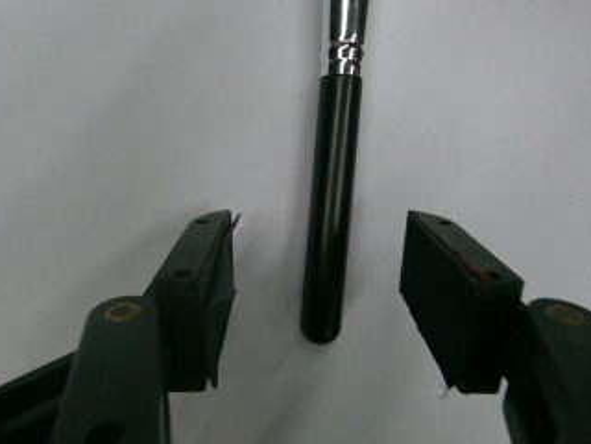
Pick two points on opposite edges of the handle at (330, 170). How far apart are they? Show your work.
Real size: about 1.1 cm
Edge pixels: (312, 169), (352, 173)
Apparent size = sqrt((352 - 312)^2 + (173 - 169)^2) = 40 px
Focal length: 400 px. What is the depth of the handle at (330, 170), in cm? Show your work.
Depth = focal length * real size / apparent size = 400 * 1.1 / 40 = 11.0 cm
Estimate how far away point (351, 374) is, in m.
0.123
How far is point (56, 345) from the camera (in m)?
0.111
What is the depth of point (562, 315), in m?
0.064
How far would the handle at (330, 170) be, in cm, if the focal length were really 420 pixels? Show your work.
Depth = focal length * real size / apparent size = 420 * 1.1 / 40 = 11.6 cm
